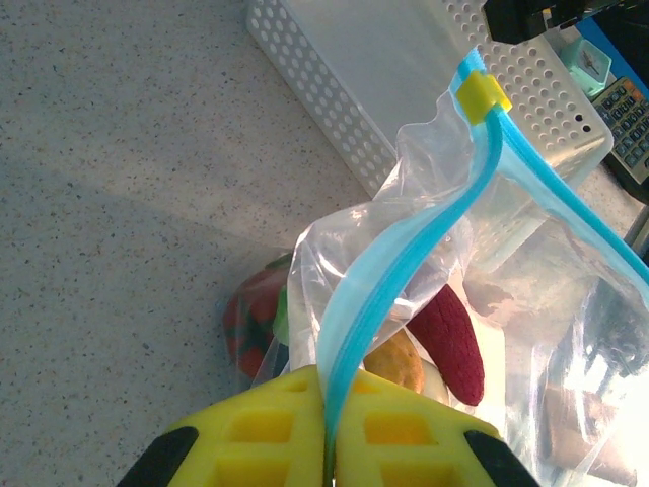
> From the wrist camera view, how far is the white perforated basket @ <368, 65> from the fingertips? No need to be exact. Reply in plain English.
41 cm, roughly.
